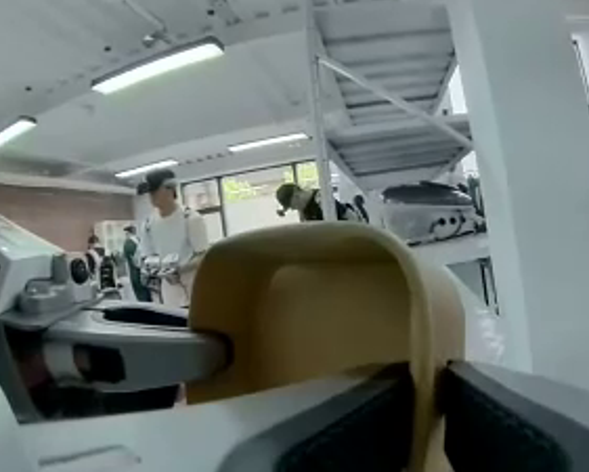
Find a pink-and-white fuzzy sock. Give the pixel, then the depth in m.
Not visible
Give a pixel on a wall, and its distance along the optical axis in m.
(529, 145), 0.52 m
